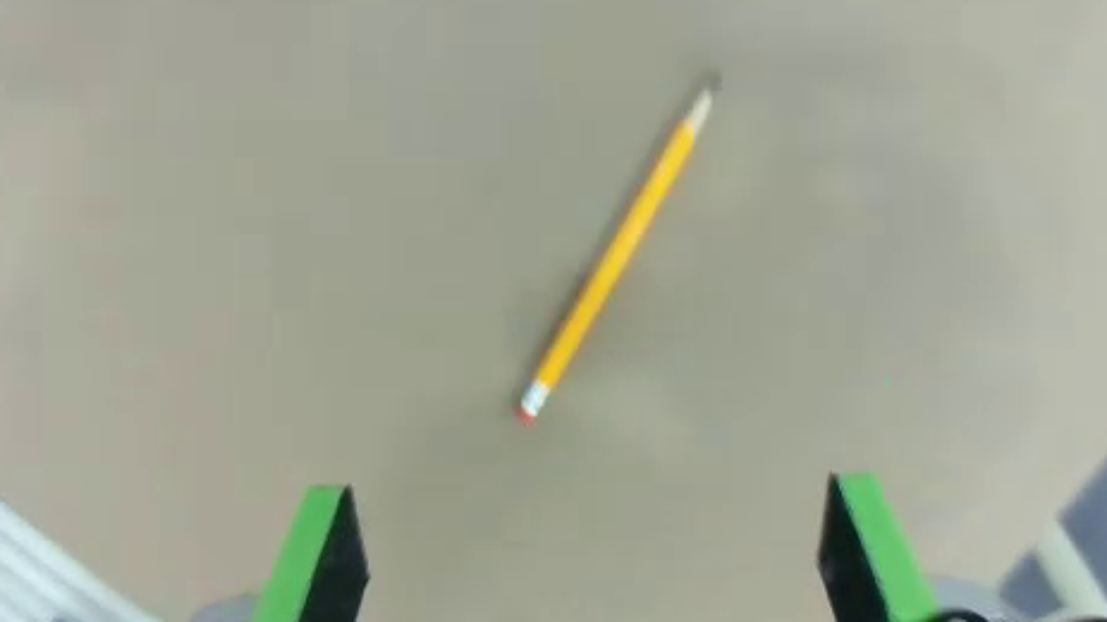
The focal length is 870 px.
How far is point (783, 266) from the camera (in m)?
0.346
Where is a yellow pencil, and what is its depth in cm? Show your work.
Position in the image: (603, 281)
Opposite edges: (522, 418), (716, 82)
Size in pixels = √((716 − 522)² + (418 − 82)²) = 388 px
True size ≈ 15.5 cm
Depth = focal length × true size ÷ size in pixels = 870 × 15.5 ÷ 388 = 34.8 cm
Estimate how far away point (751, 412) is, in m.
0.361
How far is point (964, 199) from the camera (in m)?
0.341
